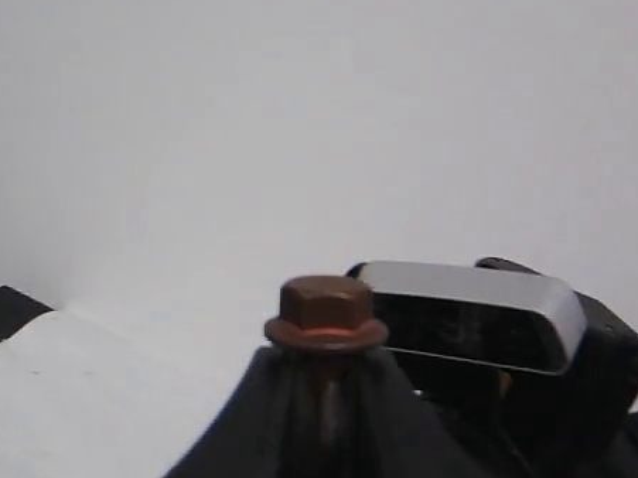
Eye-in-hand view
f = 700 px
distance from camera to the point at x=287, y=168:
620 mm
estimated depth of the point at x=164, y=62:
613 mm
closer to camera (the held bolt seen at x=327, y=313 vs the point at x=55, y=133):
the held bolt seen at x=327, y=313
